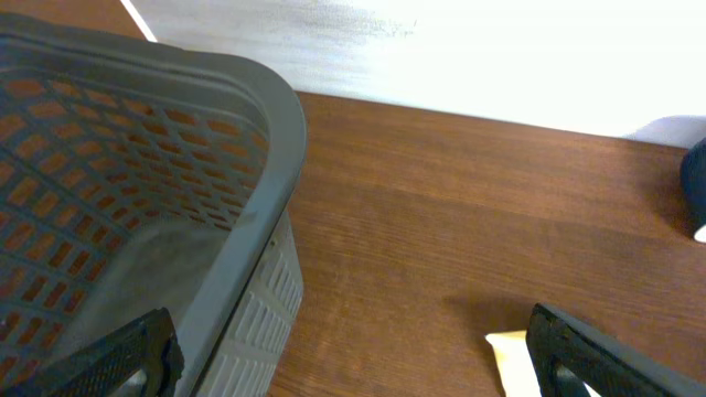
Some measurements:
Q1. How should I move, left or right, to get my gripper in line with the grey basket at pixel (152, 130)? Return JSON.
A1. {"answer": "left"}

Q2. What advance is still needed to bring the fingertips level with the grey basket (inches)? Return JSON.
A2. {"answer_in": 9}

